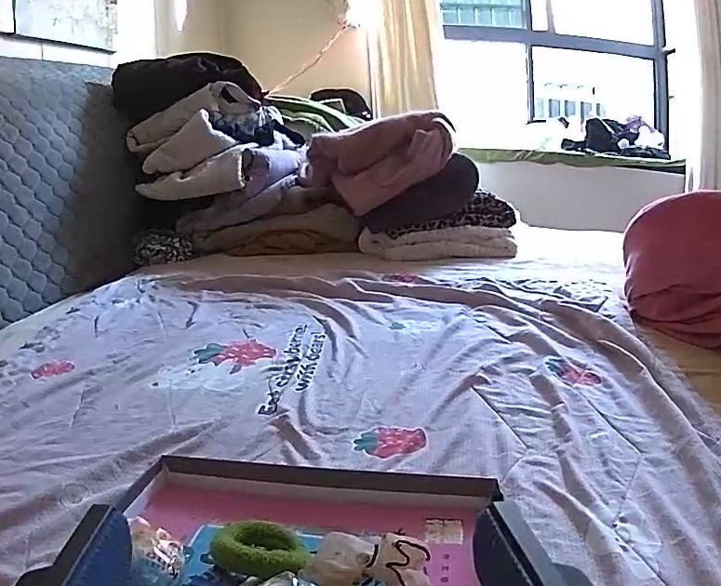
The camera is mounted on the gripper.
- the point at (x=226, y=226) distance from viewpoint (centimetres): 148
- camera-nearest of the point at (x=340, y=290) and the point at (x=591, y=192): point at (x=340, y=290)
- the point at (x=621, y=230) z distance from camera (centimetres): 285
